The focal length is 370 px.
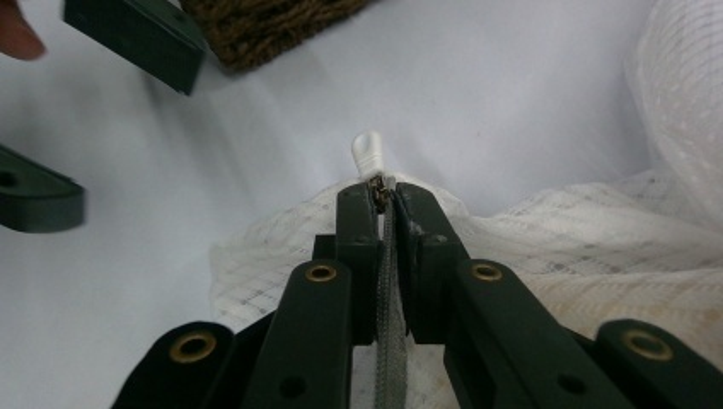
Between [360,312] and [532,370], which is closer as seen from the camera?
[532,370]

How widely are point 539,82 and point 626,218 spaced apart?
0.072 meters

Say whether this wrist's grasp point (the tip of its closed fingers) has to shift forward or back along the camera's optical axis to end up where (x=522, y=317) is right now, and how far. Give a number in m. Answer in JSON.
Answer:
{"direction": "back", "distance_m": 0.054}

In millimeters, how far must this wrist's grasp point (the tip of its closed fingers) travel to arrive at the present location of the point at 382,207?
13

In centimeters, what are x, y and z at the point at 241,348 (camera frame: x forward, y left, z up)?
(6.1, 1.9, -2.4)

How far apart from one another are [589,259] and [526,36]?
0.351 ft

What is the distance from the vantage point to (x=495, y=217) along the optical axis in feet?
0.395

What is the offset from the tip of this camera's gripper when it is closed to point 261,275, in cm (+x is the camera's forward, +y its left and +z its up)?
(1.8, 4.4, -1.6)

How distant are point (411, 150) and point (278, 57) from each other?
0.084 metres

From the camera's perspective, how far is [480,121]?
149mm

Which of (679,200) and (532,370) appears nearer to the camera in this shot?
(532,370)

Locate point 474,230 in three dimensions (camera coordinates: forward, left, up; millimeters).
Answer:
(121, -38, -8)

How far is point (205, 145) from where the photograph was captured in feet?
0.547

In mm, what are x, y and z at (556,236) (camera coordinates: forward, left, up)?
(108, -58, -9)

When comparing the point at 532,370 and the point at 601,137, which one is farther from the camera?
the point at 601,137

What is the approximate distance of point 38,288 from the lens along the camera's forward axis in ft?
0.510

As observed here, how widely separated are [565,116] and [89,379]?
0.676 ft

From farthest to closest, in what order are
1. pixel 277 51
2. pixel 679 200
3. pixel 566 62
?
pixel 277 51, pixel 566 62, pixel 679 200

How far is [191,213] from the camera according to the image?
155 millimetres

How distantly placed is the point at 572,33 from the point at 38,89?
272 millimetres

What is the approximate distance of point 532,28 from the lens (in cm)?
16.2

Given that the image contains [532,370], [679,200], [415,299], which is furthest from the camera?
[679,200]

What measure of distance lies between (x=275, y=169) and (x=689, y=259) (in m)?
0.140

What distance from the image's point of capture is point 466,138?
0.147m

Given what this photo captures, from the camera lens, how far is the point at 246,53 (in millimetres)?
167

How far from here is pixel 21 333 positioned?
149 mm

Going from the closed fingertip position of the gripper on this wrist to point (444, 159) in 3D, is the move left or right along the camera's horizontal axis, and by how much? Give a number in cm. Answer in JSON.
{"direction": "right", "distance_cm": 2.4}
